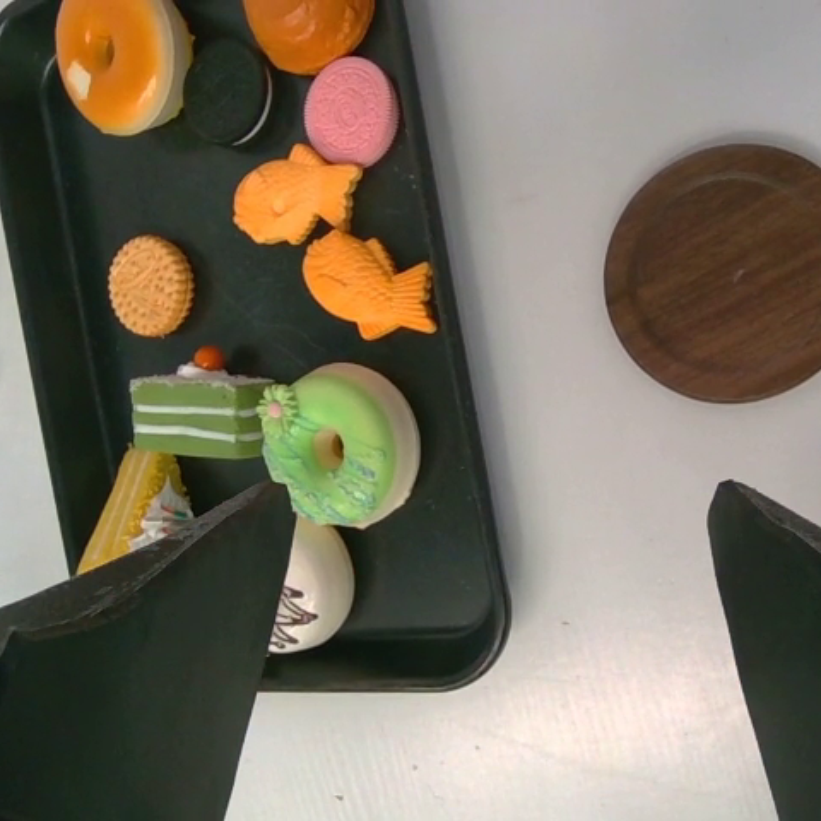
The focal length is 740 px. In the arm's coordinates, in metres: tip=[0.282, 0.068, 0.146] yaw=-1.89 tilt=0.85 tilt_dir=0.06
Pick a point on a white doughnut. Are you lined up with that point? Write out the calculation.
White doughnut: at (325, 590)
Spot straight below the gripper: (645, 414)
Gap right in the picture ≈ -0.130 m
Gap up in the picture ≈ -0.080 m
Picture right, in the arm's axes = (cos(yaw), sin(yaw)) = (cos(-1.89), sin(-1.89)) = (-0.314, -0.949)
Picture up, in the arm's axes = (-sin(yaw), cos(yaw)) = (0.949, -0.314)
Move = gap right * picture right + gap up * picture up = -0.130 * (-0.314, -0.949) + (-0.080) * (0.949, -0.314) = (-0.035, 0.148) m
Target = tip + move = (0.282, 0.068) + (-0.035, 0.148) = (0.247, 0.216) m
Distance to move = sqrt((-0.035)^2 + 0.148^2) = 0.152 m
Lined up (within 0.02 m)? 0.152 >= 0.02, so no
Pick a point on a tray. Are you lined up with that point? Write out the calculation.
Tray: at (231, 325)
Spot straight below the gripper: (645, 414)
Gap right in the picture ≈ -0.199 m
Gap up in the picture ≈ 0.032 m
Picture right, in the arm's axes = (cos(yaw), sin(yaw)) = (cos(-1.89), sin(-1.89)) = (-0.314, -0.949)
Picture up, in the arm's axes = (-sin(yaw), cos(yaw)) = (0.949, -0.314)
Move = gap right * picture right + gap up * picture up = -0.199 * (-0.314, -0.949) + 0.032 * (0.949, -0.314) = (0.093, 0.179) m
Target = tip + move = (0.282, 0.068) + (0.093, 0.179) = (0.375, 0.247) m
Distance to move = sqrt(0.093^2 + 0.179^2) = 0.202 m
Lined up (within 0.02 m)? 0.202 >= 0.02, so no
